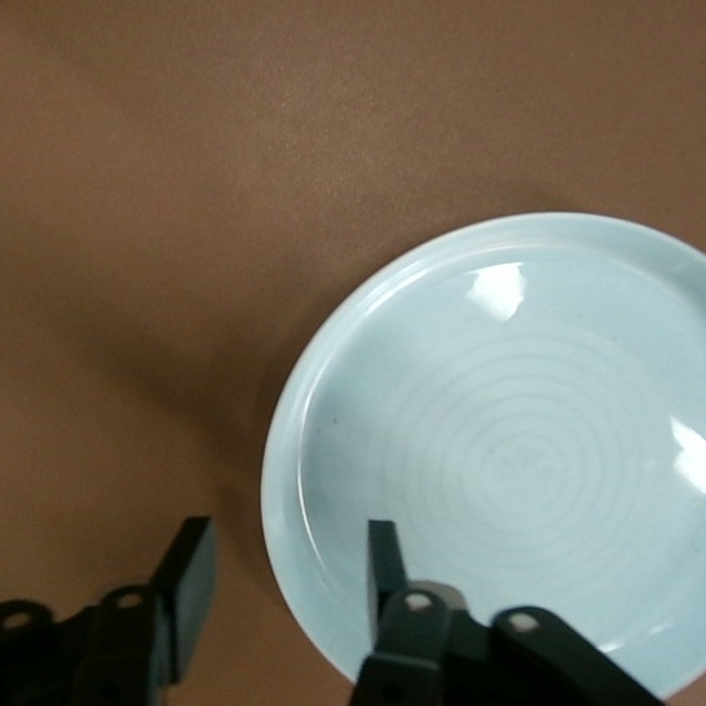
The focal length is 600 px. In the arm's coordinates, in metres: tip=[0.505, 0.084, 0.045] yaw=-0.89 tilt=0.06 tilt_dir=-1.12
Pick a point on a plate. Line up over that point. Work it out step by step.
Plate: at (544, 446)
Where the gripper would land: (292, 496)
Gap right in the image ≈ 0.090 m
Gap up in the image ≈ 0.014 m
Image right, in the arm's axes = (cos(yaw), sin(yaw)) = (cos(-0.89), sin(-0.89)) = (0.629, -0.777)
Image up, in the arm's axes = (-sin(yaw), cos(yaw)) = (0.777, 0.629)
Move = gap right × image right + gap up × image up = 0.090 × (0.629, -0.777) + 0.014 × (0.777, 0.629) = (0.067, -0.061) m
Target = tip + move = (0.505, 0.084) + (0.067, -0.061) = (0.572, 0.023) m
Distance to move = √(0.067² + (-0.061)²) = 0.091 m
Lined up before moving (within 0.02 m)? 0.091 ≥ 0.02, so no
